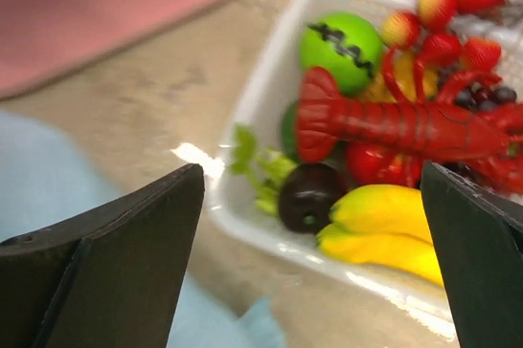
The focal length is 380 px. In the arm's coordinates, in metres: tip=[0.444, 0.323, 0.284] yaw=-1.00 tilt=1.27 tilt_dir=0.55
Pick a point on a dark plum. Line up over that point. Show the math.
Dark plum: pixel (306, 195)
Spot straight below the gripper: (300, 226)
Offset right in the image ≈ 0.005 m
Offset up in the image ≈ 0.022 m
Image right, in the arm's axes = (cos(yaw), sin(yaw)) = (cos(-1.00), sin(-1.00)) = (0.540, -0.841)
Image up, in the arm's axes = (-sin(yaw), cos(yaw)) = (0.841, 0.540)
Move = offset right · image right + offset up · image up = 0.005 · (0.540, -0.841) + 0.022 · (0.841, 0.540) = (0.021, 0.008) m
New position = tip + move = (0.444, 0.323) + (0.021, 0.008) = (0.465, 0.331) m
Distance to move = √(0.021² + 0.008²) = 0.022 m
Lined up to begin with (within 0.02 m)? 0.022 ≥ 0.02, so no
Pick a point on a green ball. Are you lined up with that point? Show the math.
Green ball: pixel (340, 52)
Spot straight below the gripper: (300, 226)
Offset right in the image ≈ 0.032 m
Offset up in the image ≈ 0.142 m
Image right, in the arm's axes = (cos(yaw), sin(yaw)) = (cos(-1.00), sin(-1.00)) = (0.540, -0.841)
Image up, in the arm's axes = (-sin(yaw), cos(yaw)) = (0.841, 0.540)
Move = offset right · image right + offset up · image up = 0.032 · (0.540, -0.841) + 0.142 · (0.841, 0.540) = (0.137, 0.050) m
New position = tip + move = (0.444, 0.323) + (0.137, 0.050) = (0.581, 0.373) m
Distance to move = √(0.137² + 0.050²) = 0.146 m
Lined up (within 0.02 m)? 0.146 ≥ 0.02, so no
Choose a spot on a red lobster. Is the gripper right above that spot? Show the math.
Red lobster: pixel (402, 123)
Spot straight below the gripper: (300, 226)
Offset right in the image ≈ 0.079 m
Offset up in the image ≈ 0.075 m
Image right, in the arm's axes = (cos(yaw), sin(yaw)) = (cos(-1.00), sin(-1.00)) = (0.540, -0.841)
Image up, in the arm's axes = (-sin(yaw), cos(yaw)) = (0.841, 0.540)
Move = offset right · image right + offset up · image up = 0.079 · (0.540, -0.841) + 0.075 · (0.841, 0.540) = (0.106, -0.026) m
New position = tip + move = (0.444, 0.323) + (0.106, -0.026) = (0.550, 0.297) m
Distance to move = √(0.106² + (-0.026)²) = 0.109 m
Lined up (within 0.02 m)? 0.109 ≥ 0.02, so no
